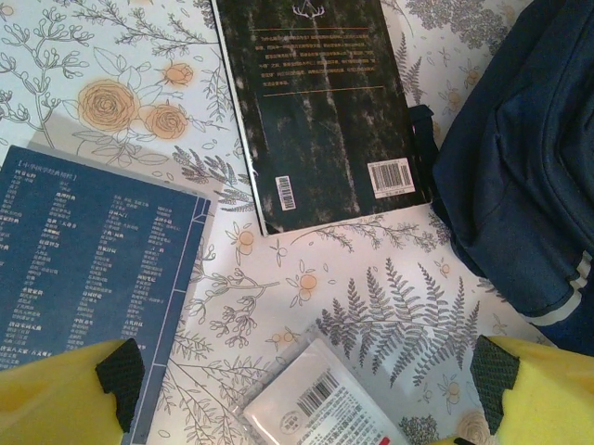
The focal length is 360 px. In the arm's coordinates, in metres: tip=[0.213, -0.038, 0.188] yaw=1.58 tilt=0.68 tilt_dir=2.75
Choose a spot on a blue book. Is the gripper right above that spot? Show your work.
Blue book: pixel (93, 250)
Where the gripper would land: (232, 311)
Gap right in the image ≈ -0.091 m
Gap up in the image ≈ 0.042 m
Image right, in the arm's axes = (cos(yaw), sin(yaw)) = (cos(1.58), sin(1.58)) = (-0.009, 1.000)
Image up, in the arm's axes = (-sin(yaw), cos(yaw)) = (-1.000, -0.009)
Move = gap right × image right + gap up × image up = -0.091 × (-0.009, 1.000) + 0.042 × (-1.000, -0.009) = (-0.041, -0.091) m
Target = tip + move = (0.213, -0.038) + (-0.041, -0.091) = (0.172, -0.129) m
Length of the move = √((-0.041)² + (-0.091)²) = 0.100 m
Lined up (within 0.02 m)? 0.100 ≥ 0.02, so no
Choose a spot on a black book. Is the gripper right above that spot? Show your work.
Black book: pixel (324, 111)
Where the gripper would land: (232, 311)
Gap right in the image ≈ 0.066 m
Gap up in the image ≈ 0.152 m
Image right, in the arm's axes = (cos(yaw), sin(yaw)) = (cos(1.58), sin(1.58)) = (-0.009, 1.000)
Image up, in the arm's axes = (-sin(yaw), cos(yaw)) = (-1.000, -0.009)
Move = gap right × image right + gap up × image up = 0.066 × (-0.009, 1.000) + 0.152 × (-1.000, -0.009) = (-0.153, 0.065) m
Target = tip + move = (0.213, -0.038) + (-0.153, 0.065) = (0.060, 0.027) m
Length of the move = √((-0.153)² + 0.065²) = 0.166 m
Lined up (within 0.02 m)? 0.166 ≥ 0.02, so no
